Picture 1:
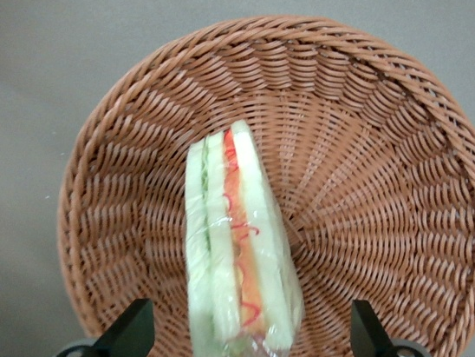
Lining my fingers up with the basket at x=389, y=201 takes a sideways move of 9.6 cm to the right.
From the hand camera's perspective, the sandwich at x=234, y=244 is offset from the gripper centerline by 2.5 cm up.
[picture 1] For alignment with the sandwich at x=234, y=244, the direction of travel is left.
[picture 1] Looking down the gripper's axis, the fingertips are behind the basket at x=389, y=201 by 9.7 cm.
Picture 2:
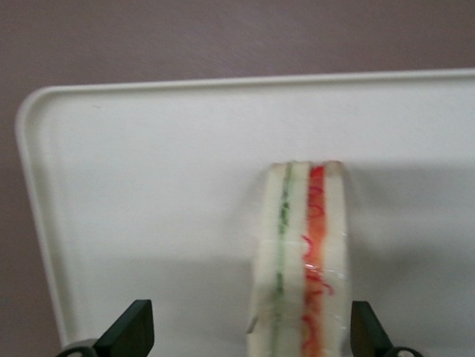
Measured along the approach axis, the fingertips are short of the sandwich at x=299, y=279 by 0.9 cm.
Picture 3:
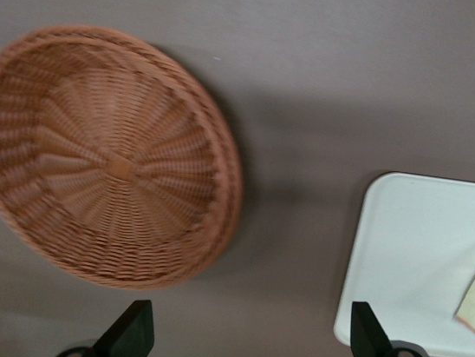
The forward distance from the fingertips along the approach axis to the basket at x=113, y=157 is 24.5 cm.
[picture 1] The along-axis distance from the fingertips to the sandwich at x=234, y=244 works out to 1.7 cm.
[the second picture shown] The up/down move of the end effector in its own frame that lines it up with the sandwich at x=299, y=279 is 1.0 cm up.
